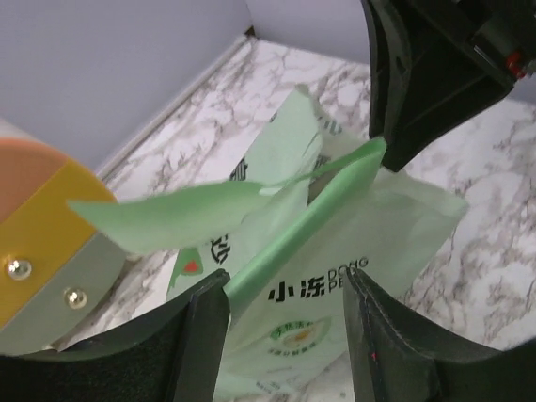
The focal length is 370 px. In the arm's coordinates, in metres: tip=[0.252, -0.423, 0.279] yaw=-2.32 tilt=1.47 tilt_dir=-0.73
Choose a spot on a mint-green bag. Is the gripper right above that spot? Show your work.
Mint-green bag: pixel (287, 237)
Going straight down, the gripper lands at: (352, 395)
Gap right in the image ~ 0.002 m
Gap up in the image ~ 0.015 m
Image right, in the arm's axes = (cos(yaw), sin(yaw)) = (cos(-2.32), sin(-2.32)) = (-0.681, -0.732)
Image up, in the arm's axes = (-sin(yaw), cos(yaw)) = (0.732, -0.681)
Move = gap right * image right + gap up * image up = 0.002 * (-0.681, -0.732) + 0.015 * (0.732, -0.681) = (0.010, -0.012) m
Goal = tip + move = (0.252, -0.423) + (0.010, -0.012) = (0.262, -0.435) m
Distance to move = sqrt(0.010**2 + (-0.012)**2) = 0.016 m
Lined up (within 0.02 m)? 0.016 < 0.02, so yes
